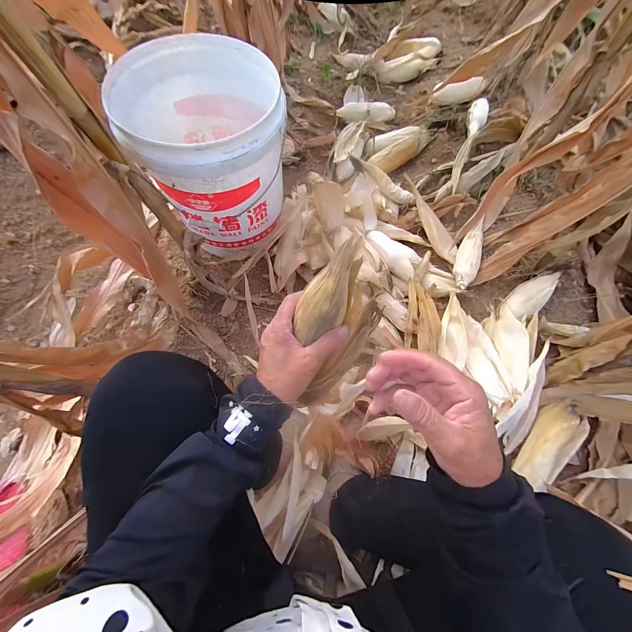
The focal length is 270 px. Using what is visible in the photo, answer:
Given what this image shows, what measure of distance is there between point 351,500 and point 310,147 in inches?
39.73

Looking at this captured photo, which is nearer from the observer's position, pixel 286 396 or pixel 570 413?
pixel 286 396

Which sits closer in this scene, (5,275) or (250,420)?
(250,420)

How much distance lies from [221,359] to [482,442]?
58.5 cm

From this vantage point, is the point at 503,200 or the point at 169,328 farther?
the point at 503,200

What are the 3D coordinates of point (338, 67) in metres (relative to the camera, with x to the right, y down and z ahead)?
(0.092, -1.006, 1.102)

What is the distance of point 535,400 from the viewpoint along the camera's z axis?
50.2 cm

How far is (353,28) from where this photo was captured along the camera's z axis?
1.190 metres

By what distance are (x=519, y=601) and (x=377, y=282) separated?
0.556 metres

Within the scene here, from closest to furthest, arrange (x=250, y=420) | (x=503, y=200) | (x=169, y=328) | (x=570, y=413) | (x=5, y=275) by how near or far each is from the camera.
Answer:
(x=250, y=420) < (x=570, y=413) < (x=169, y=328) < (x=503, y=200) < (x=5, y=275)

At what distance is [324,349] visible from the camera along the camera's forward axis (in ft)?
0.941

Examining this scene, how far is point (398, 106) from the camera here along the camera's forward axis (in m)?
1.060

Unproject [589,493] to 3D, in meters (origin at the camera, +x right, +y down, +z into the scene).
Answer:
(0.520, 0.337, 0.517)

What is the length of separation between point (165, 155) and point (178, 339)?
394 millimetres

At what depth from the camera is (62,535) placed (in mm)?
421

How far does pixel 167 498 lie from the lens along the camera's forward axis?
239 mm

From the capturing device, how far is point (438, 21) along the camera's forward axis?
115.9cm

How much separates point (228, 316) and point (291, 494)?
413mm

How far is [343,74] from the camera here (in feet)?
3.595

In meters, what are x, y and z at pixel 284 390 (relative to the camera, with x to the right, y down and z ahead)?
(-0.031, 0.074, 0.270)

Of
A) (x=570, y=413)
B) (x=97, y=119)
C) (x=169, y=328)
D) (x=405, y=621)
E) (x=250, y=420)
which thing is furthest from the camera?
(x=169, y=328)

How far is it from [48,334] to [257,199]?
2.421ft

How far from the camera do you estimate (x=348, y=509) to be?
50.6 cm
